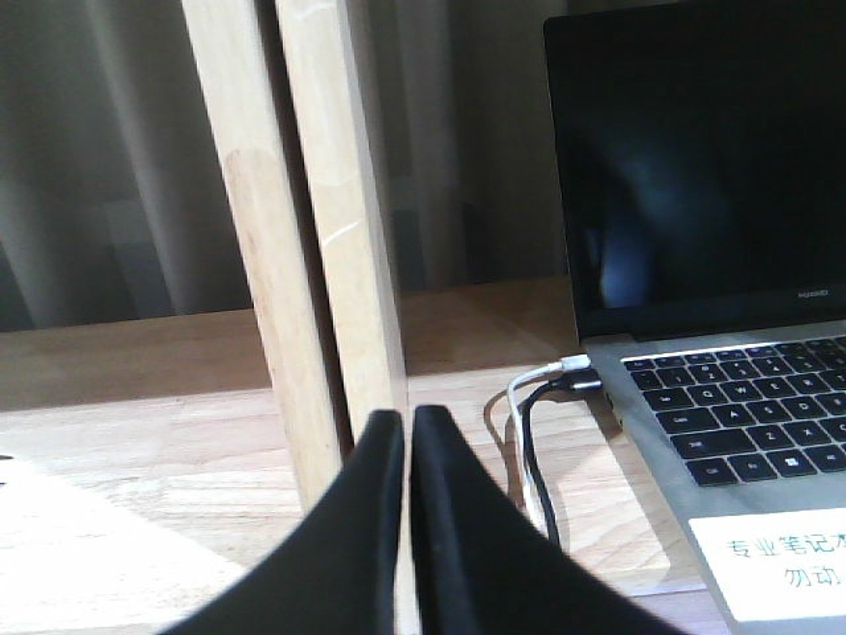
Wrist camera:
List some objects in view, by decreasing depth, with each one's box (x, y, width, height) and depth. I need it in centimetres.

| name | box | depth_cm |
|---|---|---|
| dark gray curtain | [0, 0, 249, 331] | 61.2 |
| silver laptop | [545, 0, 301, 635] | 42.4 |
| white cable | [506, 355, 85, 178] | 40.3 |
| black cable | [519, 369, 82, 179] | 38.8 |
| wooden post | [182, 0, 164, 509] | 19.9 |
| wooden post | [276, 0, 131, 434] | 19.0 |

